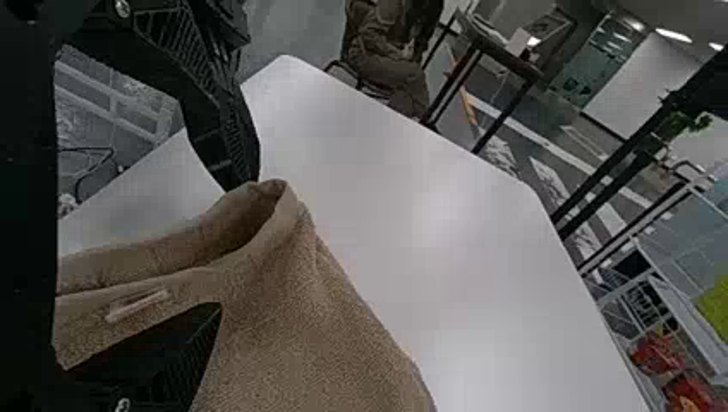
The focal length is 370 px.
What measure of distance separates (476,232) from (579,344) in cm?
18.5

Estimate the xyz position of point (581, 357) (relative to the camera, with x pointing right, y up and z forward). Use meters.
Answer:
(0.246, -0.178, 0.429)

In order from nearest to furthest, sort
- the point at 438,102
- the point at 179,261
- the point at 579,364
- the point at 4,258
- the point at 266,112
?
1. the point at 4,258
2. the point at 179,261
3. the point at 579,364
4. the point at 266,112
5. the point at 438,102

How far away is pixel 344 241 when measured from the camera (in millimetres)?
380

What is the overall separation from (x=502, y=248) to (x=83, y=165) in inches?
60.55

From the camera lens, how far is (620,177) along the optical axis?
6.719ft

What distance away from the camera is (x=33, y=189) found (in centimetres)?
9.5

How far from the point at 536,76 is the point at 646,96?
25.002 feet

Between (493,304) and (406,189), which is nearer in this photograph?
(493,304)

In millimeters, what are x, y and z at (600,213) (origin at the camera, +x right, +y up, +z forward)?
(2552, -104, 4101)

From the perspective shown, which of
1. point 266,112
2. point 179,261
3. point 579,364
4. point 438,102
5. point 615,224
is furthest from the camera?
point 615,224

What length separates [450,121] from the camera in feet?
12.816

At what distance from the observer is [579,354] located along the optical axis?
432 mm

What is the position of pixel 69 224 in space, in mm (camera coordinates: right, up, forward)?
(-206, -14, 253)

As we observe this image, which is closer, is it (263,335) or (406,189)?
(263,335)

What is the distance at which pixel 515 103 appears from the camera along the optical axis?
1804 mm

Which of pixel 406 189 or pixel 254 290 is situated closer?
pixel 254 290

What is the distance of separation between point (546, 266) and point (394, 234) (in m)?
0.279

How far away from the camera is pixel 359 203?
0.444 meters

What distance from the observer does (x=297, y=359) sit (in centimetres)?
22.5

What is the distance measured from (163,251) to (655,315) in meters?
2.452

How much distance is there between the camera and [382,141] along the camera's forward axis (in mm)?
609

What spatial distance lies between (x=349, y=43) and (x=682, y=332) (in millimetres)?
2181
